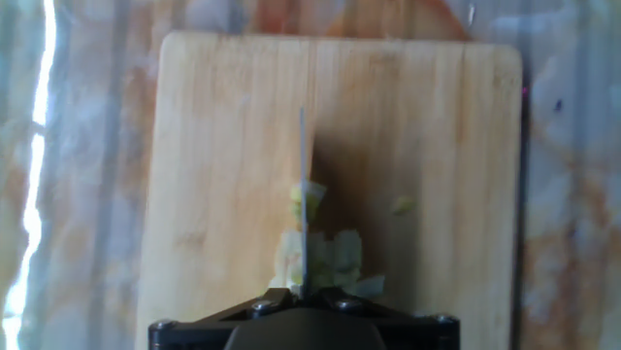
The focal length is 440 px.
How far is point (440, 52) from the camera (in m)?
0.285
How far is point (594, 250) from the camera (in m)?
0.295
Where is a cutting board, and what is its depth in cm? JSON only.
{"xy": [410, 102], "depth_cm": 28.3}
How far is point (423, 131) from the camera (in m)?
0.282
